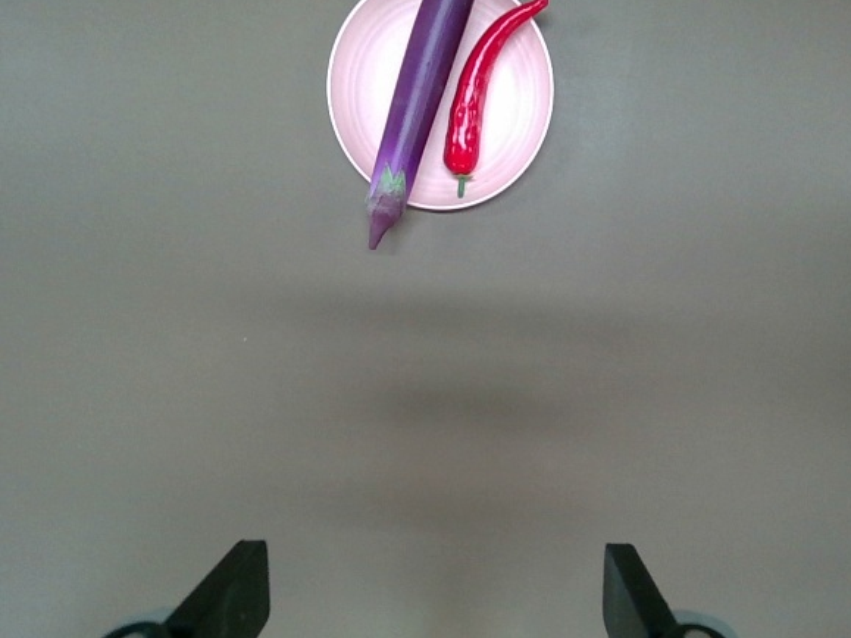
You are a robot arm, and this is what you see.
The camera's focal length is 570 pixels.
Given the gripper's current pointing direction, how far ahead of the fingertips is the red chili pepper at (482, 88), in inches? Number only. 13.9
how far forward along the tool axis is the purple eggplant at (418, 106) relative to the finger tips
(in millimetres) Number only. 333
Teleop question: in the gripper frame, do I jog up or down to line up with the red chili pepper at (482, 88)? up
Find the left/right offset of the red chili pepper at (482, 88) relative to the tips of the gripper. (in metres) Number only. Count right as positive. +0.017
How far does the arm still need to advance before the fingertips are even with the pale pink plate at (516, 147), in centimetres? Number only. 37.0
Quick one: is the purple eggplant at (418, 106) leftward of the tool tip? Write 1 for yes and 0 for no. 1
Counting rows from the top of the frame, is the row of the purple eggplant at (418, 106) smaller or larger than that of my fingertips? smaller
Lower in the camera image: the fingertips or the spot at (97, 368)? the fingertips
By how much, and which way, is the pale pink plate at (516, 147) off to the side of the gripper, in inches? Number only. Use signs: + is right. +1.9
